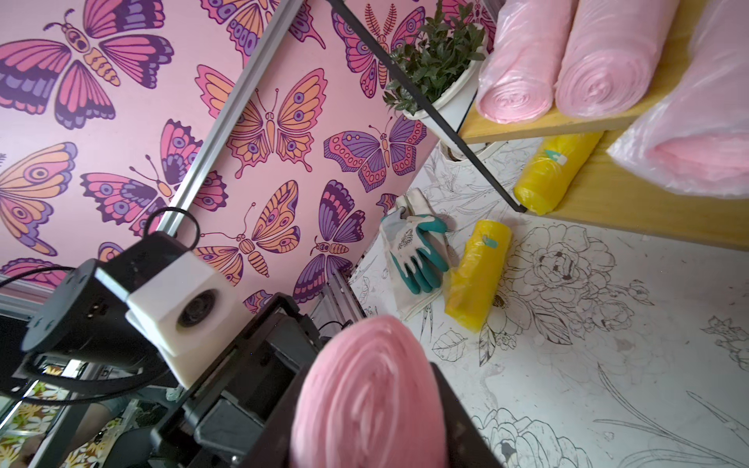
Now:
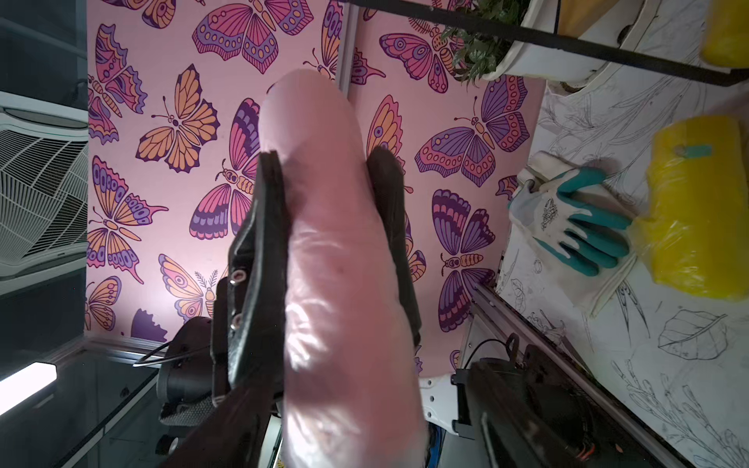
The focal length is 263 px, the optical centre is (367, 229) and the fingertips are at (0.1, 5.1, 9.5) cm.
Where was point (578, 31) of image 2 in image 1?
[468, 141]
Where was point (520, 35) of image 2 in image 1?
[431, 113]
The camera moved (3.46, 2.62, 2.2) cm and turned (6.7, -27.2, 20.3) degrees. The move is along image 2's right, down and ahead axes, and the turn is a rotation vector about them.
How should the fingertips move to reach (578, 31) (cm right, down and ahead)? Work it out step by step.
Same point in image 1: (468, 141)
Lens distortion: small, but non-square pixels can throw off triangulation
Depth ≈ 19.6 cm
Right of the camera ≈ 15.7 cm
Down from the camera ≈ -13.8 cm
From the fingertips = (right, down, depth) - fingertips = (15.7, -13.8, 19.6) - (0.1, 5.1, 9.5) = (15.6, -18.9, 10.1) cm
Between the fingers? no
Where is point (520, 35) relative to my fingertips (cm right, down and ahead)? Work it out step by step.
Same point in image 1: (431, 113)
Lens distortion: small, but non-square pixels can throw off triangulation
Depth ≈ 20.5 cm
Right of the camera ≈ 11.9 cm
Down from the camera ≈ -14.1 cm
From the fingertips = (right, down, depth) - fingertips = (11.9, -14.1, 20.5) - (0.1, 5.1, 9.5) = (11.8, -19.2, 11.0) cm
Between the fingers? no
